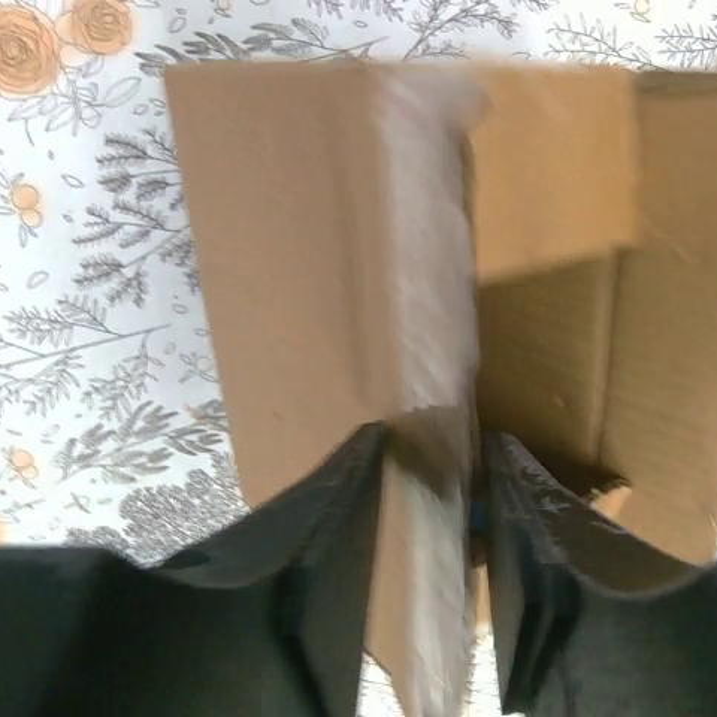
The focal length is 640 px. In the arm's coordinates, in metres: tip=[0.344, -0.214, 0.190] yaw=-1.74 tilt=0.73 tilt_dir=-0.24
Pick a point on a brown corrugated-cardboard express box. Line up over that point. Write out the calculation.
Brown corrugated-cardboard express box: at (628, 165)
Spot straight below the gripper: (434, 446)
Error right in the picture ≈ 0.055 m
Error up in the picture ≈ 0.069 m
Picture right, in the arm's axes = (cos(yaw), sin(yaw)) = (cos(-1.74), sin(-1.74)) = (-0.168, -0.986)
Picture up, in the arm's axes = (-sin(yaw), cos(yaw)) = (0.986, -0.168)
Move = error right × picture right + error up × picture up = 0.055 × (-0.168, -0.986) + 0.069 × (0.986, -0.168) = (0.059, -0.066) m
Target = tip + move = (0.344, -0.214) + (0.059, -0.066) = (0.403, -0.280) m
Distance to move = √(0.059² + (-0.066)²) = 0.089 m
Lined up before the move (within 0.02 m)? 0.089 ≥ 0.02, so no
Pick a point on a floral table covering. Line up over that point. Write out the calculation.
Floral table covering: at (15, 411)
Spot straight below the gripper: (434, 446)
Error right in the picture ≈ -0.203 m
Error up in the picture ≈ -0.031 m (measured parallel to the ground, though from here the point appears above the landing spot)
Picture right, in the arm's axes = (cos(yaw), sin(yaw)) = (cos(-1.74), sin(-1.74)) = (-0.168, -0.986)
Picture up, in the arm's axes = (-sin(yaw), cos(yaw)) = (0.986, -0.168)
Move = error right × picture right + error up × picture up = -0.203 × (-0.168, -0.986) + (-0.031) × (0.986, -0.168) = (0.004, 0.205) m
Target = tip + move = (0.344, -0.214) + (0.004, 0.205) = (0.348, -0.009) m
Distance to move = √(0.004² + 0.205²) = 0.205 m
Lined up before the move (within 0.02 m)? 0.205 ≥ 0.02, so no
